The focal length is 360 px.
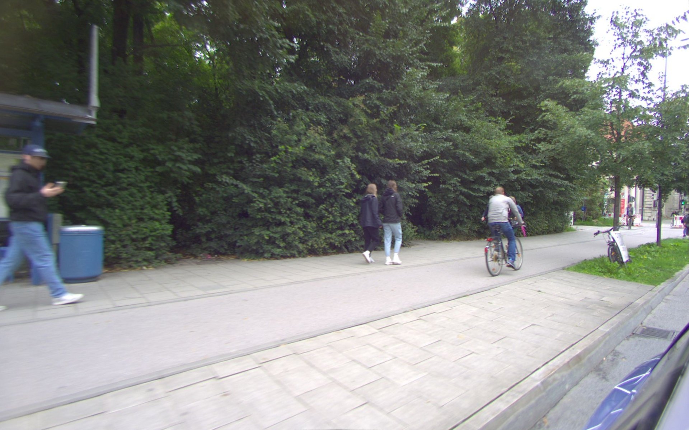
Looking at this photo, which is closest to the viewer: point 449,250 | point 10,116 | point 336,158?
point 10,116

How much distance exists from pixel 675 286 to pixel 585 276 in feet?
5.97

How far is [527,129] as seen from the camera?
1573 centimetres

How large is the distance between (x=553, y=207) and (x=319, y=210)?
49.7 ft

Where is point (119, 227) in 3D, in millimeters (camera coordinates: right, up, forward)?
(-4162, -305, 6731)

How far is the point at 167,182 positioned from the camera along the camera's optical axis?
7996mm

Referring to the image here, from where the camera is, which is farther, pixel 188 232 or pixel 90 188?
pixel 188 232

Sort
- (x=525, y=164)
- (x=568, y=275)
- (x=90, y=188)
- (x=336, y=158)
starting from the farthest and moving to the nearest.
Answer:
(x=525, y=164) → (x=336, y=158) → (x=568, y=275) → (x=90, y=188)

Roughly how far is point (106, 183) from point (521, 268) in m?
8.56

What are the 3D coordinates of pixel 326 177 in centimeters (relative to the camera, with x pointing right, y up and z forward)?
(-33, 79, 886)

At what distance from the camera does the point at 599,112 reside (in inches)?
312

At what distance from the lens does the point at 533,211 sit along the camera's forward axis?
17.3 m

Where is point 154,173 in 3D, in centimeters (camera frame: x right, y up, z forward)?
(-388, 76, 744)

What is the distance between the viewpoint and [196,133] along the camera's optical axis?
8.57 meters

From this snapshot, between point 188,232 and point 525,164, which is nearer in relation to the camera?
point 188,232

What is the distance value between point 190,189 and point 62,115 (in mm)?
3842

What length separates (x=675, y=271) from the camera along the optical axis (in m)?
8.57

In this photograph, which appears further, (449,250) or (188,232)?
(449,250)

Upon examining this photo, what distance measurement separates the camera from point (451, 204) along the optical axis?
13490 mm

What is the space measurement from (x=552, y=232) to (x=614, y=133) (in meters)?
10.8

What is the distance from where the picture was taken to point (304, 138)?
806 cm

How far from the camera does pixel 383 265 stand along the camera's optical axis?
7.40 meters

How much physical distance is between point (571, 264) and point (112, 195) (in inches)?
393
